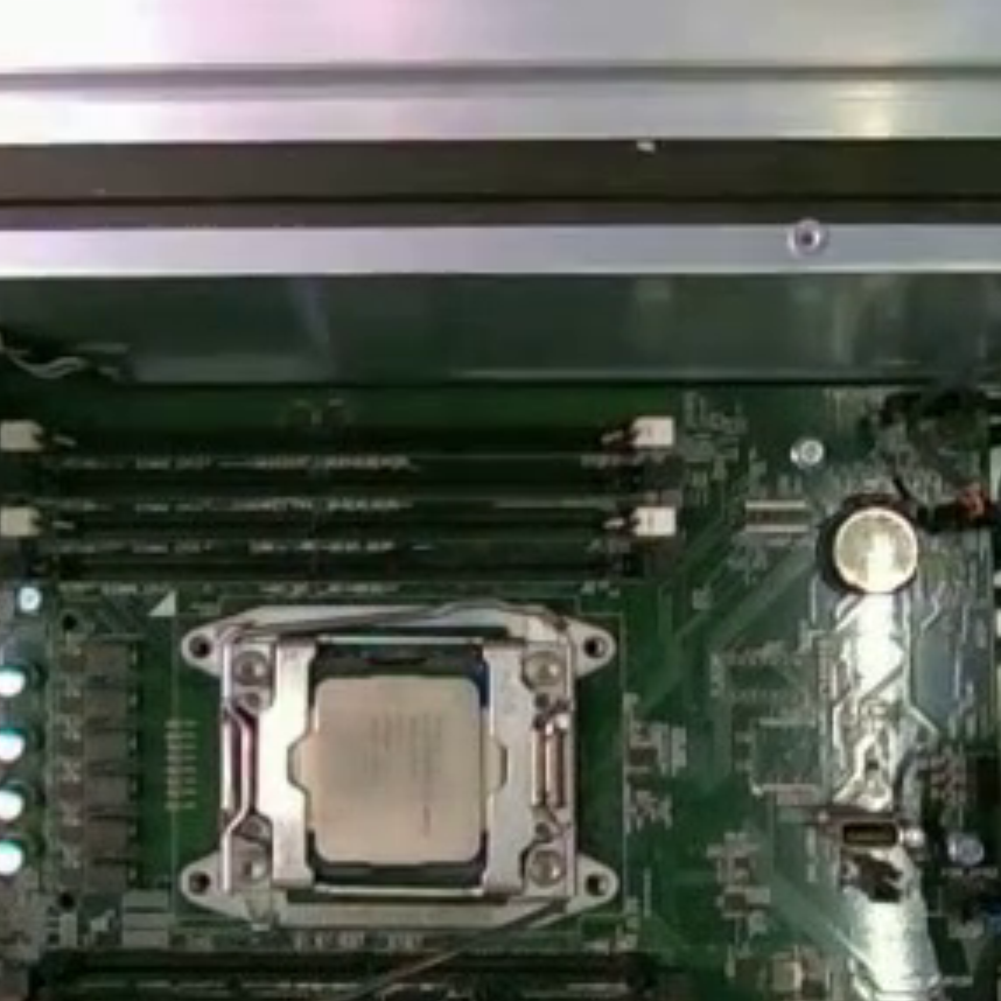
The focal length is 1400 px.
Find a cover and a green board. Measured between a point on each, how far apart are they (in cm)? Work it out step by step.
Cover: at (544, 771), depth ≈ 32.5 cm
Green board: at (736, 813), depth ≈ 32.9 cm
Difference in the image plane ≈ 4.8 cm
Depth difference = 32.9 - 32.5 = 0.4 cm
Total distance = √(difference in the image plane² + depth difference²) = √(4.8² + 0.4²) = 4.8 cm
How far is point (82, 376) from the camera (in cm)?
33.4
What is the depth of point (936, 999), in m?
0.325
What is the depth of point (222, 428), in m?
0.337
